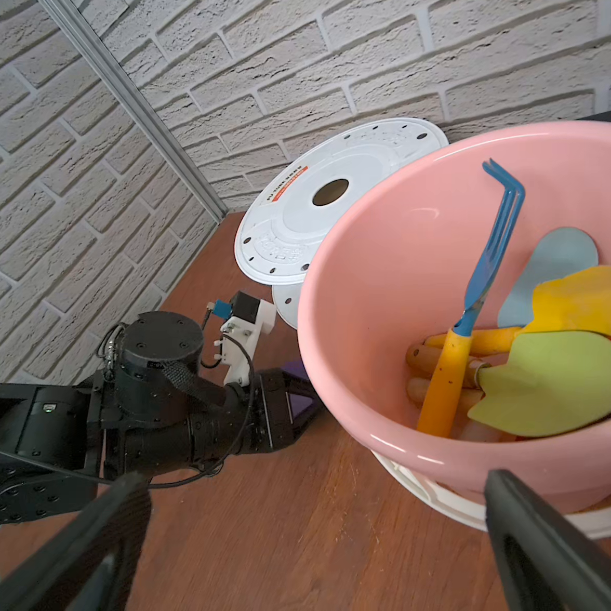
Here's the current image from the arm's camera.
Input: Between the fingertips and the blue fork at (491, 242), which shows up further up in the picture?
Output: The blue fork at (491, 242)
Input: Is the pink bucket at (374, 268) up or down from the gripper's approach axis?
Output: Down
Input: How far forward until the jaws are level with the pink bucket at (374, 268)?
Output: Roughly 7.8 in
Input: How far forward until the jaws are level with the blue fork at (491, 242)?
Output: Roughly 6.7 in
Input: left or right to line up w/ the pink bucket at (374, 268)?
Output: Right
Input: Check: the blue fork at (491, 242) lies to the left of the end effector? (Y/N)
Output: N
